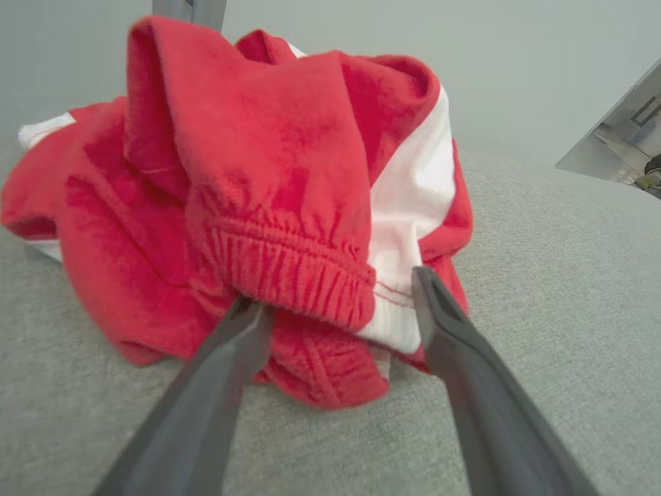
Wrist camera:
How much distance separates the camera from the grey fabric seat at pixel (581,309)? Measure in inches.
8.6
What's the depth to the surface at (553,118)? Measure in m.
0.792
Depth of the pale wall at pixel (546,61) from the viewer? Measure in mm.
646
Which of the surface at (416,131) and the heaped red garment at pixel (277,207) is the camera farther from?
surface at (416,131)
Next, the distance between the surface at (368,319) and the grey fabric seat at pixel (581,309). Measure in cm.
19.7
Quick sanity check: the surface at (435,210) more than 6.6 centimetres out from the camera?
Yes
